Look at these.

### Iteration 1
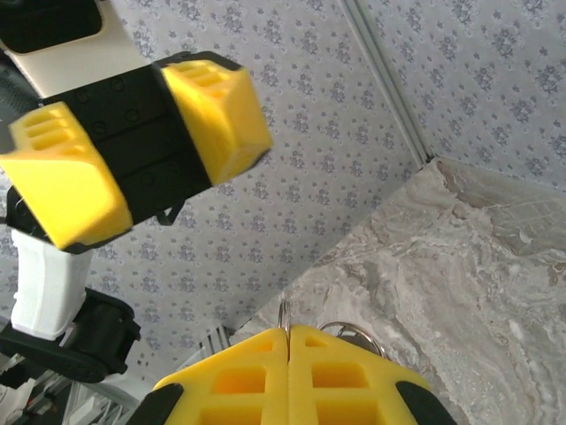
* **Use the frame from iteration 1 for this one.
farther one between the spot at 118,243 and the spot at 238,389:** The spot at 118,243.
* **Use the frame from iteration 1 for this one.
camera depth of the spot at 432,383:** 53.2cm.

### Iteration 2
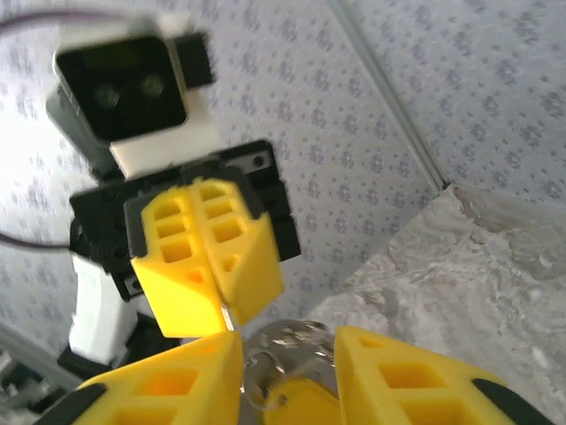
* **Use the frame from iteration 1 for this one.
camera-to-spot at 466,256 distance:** 65.4cm.
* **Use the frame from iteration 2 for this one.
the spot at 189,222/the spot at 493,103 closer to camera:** The spot at 189,222.
